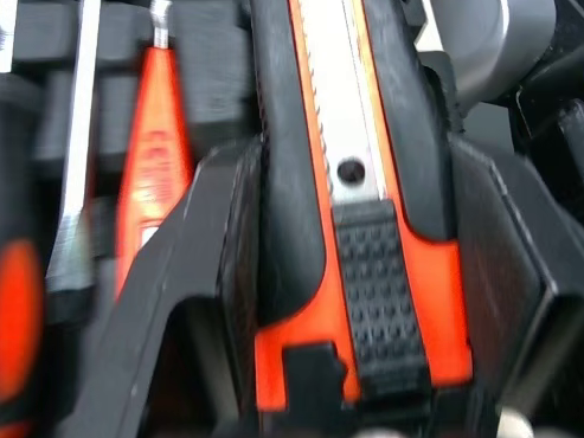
What does the ribbed black slider at (368, 285) measure lengthwise? Give it in centimeters. Roughly is fine. Answer in a sentence. I make the ribbed black slider at (368, 285) about 3 centimeters.
width of the ribbed black slider at (368, 285)? Give it in centimeters. Roughly is fine. Tell me briefly. Looks like 1 centimeter.
What distance is there between the utility knife at (339, 118) and the ribbed black slider at (368, 285)? Give it in centimeters. Roughly is fine. Tell me briefly. Best guess: 4 centimeters.
